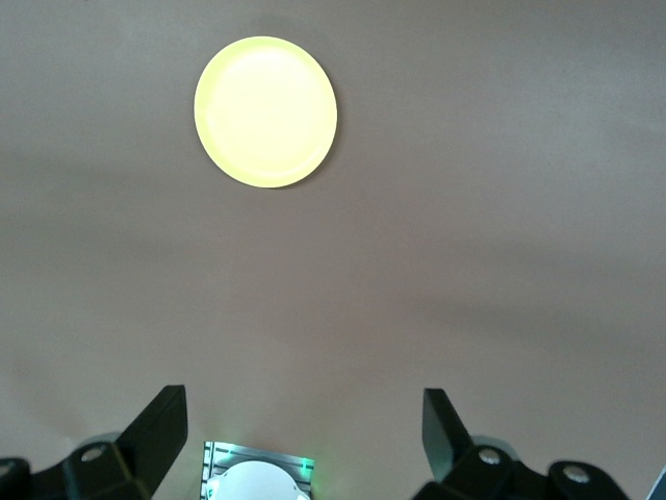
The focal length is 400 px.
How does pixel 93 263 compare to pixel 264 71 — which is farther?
pixel 93 263

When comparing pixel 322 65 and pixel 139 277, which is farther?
pixel 139 277

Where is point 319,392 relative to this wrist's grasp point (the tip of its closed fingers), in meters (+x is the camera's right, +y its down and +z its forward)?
(-0.015, 0.171, 0.496)

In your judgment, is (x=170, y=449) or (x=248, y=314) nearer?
(x=170, y=449)

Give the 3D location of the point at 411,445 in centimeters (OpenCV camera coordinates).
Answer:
(12.9, 33.0, 68.3)

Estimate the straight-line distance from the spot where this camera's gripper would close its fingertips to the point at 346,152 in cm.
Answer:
42.5

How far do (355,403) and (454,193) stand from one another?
1.221 ft

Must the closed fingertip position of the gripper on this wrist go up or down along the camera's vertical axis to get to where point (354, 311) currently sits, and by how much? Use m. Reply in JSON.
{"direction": "down", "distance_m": 0.032}

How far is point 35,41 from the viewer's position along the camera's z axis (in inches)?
20.43

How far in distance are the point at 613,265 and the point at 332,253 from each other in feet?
1.31

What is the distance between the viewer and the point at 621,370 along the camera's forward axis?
61.8 centimetres

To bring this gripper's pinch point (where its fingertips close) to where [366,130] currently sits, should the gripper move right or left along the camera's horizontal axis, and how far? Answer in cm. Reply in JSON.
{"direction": "right", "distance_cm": 5.2}

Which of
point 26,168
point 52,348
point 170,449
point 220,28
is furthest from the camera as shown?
point 52,348

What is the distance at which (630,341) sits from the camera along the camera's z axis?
60.2 cm

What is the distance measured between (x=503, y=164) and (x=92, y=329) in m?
0.67

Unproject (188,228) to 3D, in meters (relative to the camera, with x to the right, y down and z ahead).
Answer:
(-0.214, -0.033, 0.586)

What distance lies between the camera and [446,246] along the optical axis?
1.879ft

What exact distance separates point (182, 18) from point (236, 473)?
695mm

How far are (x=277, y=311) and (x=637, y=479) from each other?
0.67 metres

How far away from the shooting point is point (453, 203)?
1.818 feet

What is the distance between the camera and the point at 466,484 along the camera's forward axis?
93 mm

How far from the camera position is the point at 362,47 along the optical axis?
501mm

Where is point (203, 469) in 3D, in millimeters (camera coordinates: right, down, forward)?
(-240, 395, 725)

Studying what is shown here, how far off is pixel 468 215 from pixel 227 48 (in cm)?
38.2

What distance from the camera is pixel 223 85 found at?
20.41 inches

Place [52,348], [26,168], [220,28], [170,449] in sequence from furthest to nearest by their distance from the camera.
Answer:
1. [52,348]
2. [26,168]
3. [220,28]
4. [170,449]

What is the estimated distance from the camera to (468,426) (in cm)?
66.4
